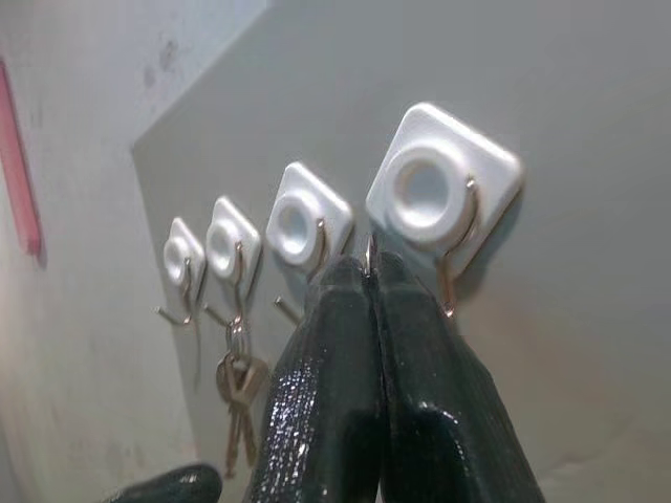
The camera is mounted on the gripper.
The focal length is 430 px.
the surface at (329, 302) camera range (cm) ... 7.4
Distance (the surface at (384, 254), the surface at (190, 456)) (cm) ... 27.0
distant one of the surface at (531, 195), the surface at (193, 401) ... surface at (193, 401)
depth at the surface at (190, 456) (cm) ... 30.1
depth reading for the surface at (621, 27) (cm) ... 8.6
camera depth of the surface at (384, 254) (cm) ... 10.7
